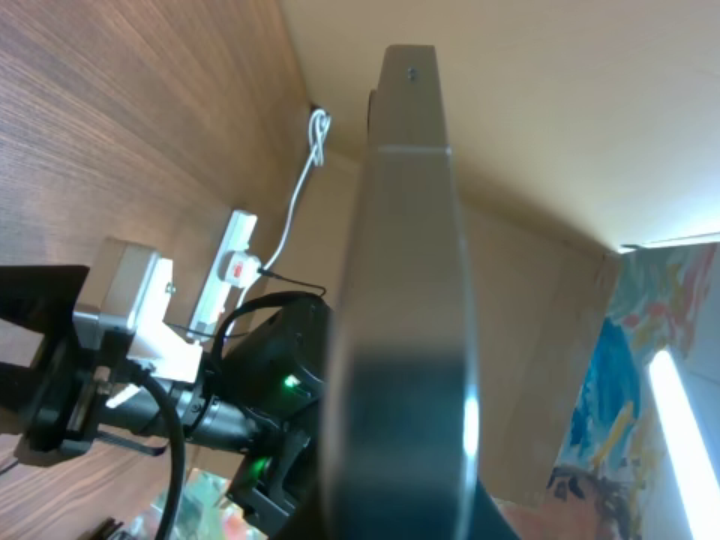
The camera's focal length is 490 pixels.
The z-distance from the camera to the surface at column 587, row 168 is 28.4 inches.
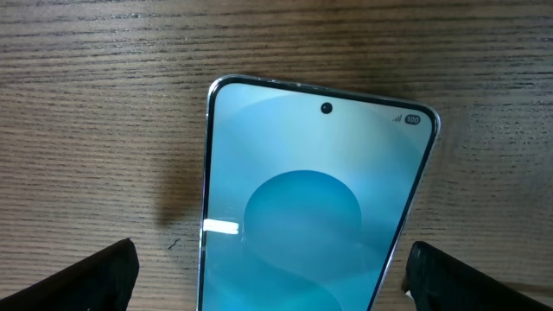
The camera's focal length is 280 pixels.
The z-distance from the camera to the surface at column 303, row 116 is 3.5 inches.
